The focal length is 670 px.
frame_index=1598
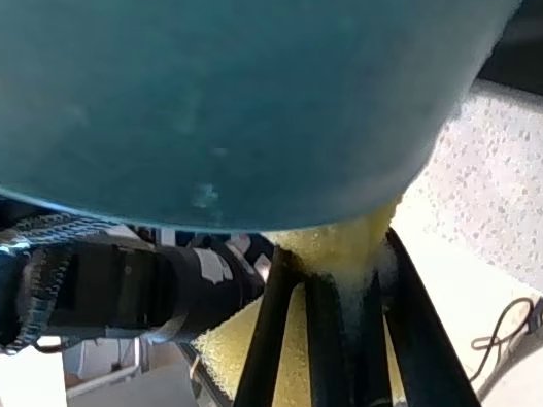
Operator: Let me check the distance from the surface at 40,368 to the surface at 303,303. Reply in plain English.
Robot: Measured in 3D, the distance from the surface at 40,368 to the surface at 303,303 is 1.391 m.
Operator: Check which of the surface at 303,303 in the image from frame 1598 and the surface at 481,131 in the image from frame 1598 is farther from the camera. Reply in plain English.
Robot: Looking at the surface at 303,303 in the image from frame 1598 and the surface at 481,131 in the image from frame 1598, the one further back is the surface at 481,131 in the image from frame 1598.
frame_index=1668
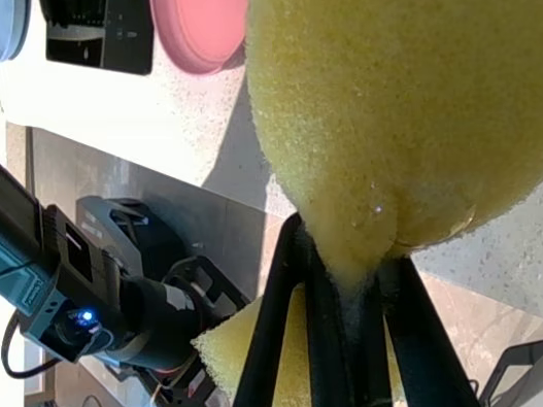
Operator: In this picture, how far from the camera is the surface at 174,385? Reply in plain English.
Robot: The image puts the surface at 174,385 at a depth of 0.658 m.
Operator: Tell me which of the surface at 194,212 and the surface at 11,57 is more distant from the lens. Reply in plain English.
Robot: Comparing the surface at 194,212 with the surface at 11,57, the object at greater depth is the surface at 194,212.
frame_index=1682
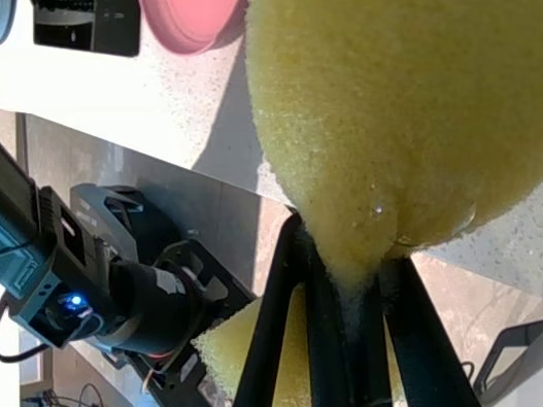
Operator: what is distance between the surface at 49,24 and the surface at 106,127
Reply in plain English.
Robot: The vector from the surface at 49,24 to the surface at 106,127 has a length of 0.212 m.
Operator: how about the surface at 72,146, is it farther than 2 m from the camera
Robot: Yes.
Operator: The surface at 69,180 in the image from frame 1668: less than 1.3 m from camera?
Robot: No.
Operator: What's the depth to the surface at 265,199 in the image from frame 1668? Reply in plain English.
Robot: The distance between the lens and the surface at 265,199 in the image from frame 1668 is 0.597 m.
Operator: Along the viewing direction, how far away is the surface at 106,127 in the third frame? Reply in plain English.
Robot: Judging by eye, the surface at 106,127 in the third frame is 0.823 m from the camera.
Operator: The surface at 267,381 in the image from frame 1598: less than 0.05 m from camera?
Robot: No.
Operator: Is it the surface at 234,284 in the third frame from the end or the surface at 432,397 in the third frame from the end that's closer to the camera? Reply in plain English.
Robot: Of the surface at 234,284 in the third frame from the end and the surface at 432,397 in the third frame from the end, the shallower in depth is the surface at 432,397 in the third frame from the end.
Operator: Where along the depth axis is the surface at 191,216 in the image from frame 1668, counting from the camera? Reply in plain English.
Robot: The surface at 191,216 in the image from frame 1668 has a depth from the camera of 2.307 m.
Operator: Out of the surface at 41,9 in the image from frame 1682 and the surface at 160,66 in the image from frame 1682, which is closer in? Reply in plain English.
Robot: Comparing how far the surface at 41,9 in the image from frame 1682 and the surface at 160,66 in the image from frame 1682 are from the camera, the nearer is the surface at 160,66 in the image from frame 1682.
